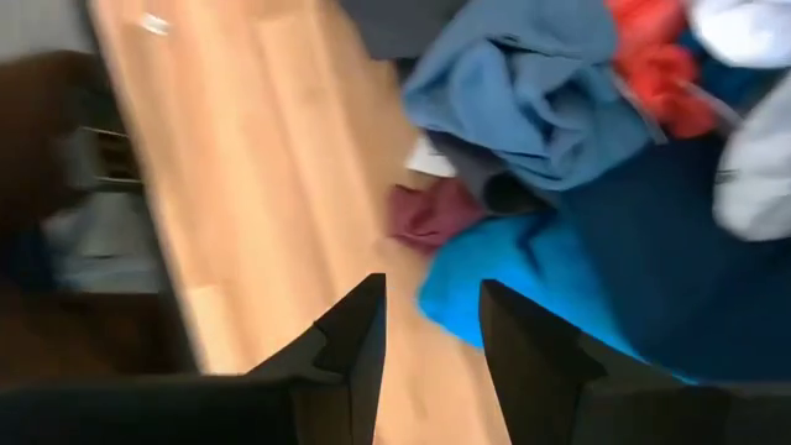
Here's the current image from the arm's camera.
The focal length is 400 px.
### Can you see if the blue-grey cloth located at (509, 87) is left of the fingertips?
No

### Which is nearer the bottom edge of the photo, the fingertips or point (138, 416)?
Point (138, 416) is nearer the bottom of the photo than the fingertips.

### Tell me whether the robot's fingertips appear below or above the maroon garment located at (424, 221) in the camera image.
In the camera image, the robot's fingertips are below the maroon garment located at (424, 221).

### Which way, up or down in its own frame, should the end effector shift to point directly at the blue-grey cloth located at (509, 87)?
Shift up.

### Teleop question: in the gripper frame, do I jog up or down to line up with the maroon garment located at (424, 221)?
It's down in the gripper's frame.

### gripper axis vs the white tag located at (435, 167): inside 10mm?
No

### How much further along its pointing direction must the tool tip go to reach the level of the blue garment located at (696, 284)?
About 104mm along the axis.

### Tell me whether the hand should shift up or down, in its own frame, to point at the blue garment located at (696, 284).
Move the gripper down.

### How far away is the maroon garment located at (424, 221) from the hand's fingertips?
It's 197mm.

